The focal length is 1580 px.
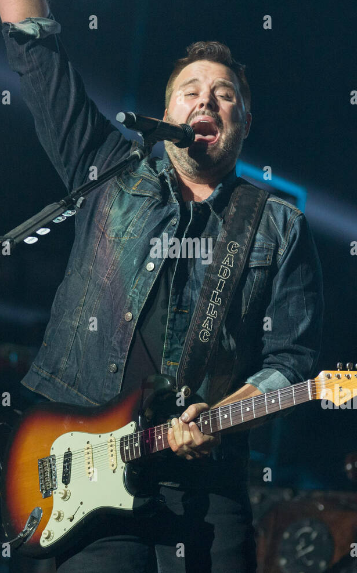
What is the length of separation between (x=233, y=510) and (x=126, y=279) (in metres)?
1.03

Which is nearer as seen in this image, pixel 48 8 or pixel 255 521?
pixel 48 8

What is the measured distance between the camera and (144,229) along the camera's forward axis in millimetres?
5647

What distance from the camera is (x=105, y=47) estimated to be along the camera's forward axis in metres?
6.56

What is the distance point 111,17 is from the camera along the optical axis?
21.7 ft

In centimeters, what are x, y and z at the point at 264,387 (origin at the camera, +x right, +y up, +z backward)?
(27, -32, -498)

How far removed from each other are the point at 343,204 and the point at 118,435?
1599 mm

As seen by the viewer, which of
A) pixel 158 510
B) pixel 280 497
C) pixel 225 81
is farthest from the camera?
pixel 280 497

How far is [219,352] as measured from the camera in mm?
5279

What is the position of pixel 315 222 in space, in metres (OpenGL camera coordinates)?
(0.52, 0.25, -6.06)

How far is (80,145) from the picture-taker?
18.9ft

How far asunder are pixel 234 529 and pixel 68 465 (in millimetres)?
654

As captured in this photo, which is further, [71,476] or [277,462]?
[277,462]

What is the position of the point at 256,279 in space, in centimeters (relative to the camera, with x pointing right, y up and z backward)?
(27, 2, -543)

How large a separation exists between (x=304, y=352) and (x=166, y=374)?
458 millimetres

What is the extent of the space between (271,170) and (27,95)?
0.99m

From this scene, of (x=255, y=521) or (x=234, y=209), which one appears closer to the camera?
(x=234, y=209)

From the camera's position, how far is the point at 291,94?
6252 mm

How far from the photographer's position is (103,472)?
501 cm

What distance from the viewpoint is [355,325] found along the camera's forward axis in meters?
6.25

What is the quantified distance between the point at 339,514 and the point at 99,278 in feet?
5.58

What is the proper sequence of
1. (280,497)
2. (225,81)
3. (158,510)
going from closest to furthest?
(158,510)
(225,81)
(280,497)

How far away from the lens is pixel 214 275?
546cm
